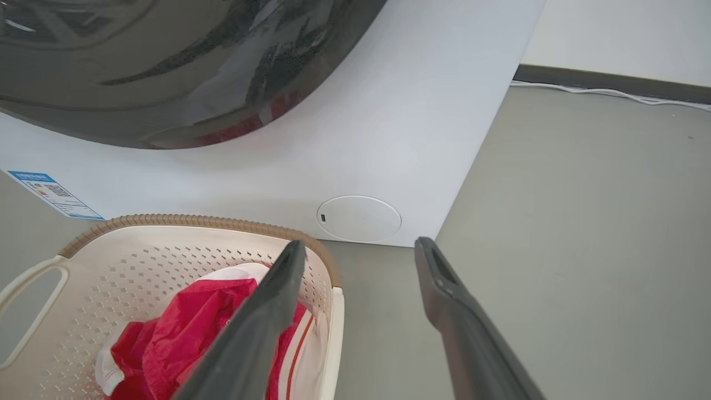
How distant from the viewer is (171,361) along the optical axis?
0.870 feet

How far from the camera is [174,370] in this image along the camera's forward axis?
26.3 cm

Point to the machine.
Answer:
(416,139)

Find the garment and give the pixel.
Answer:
(178, 322)

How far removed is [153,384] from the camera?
260 mm

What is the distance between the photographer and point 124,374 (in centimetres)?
27.2

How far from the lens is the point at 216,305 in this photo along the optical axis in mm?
294

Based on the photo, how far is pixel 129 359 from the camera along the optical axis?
0.931 ft

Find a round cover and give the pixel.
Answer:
(357, 218)
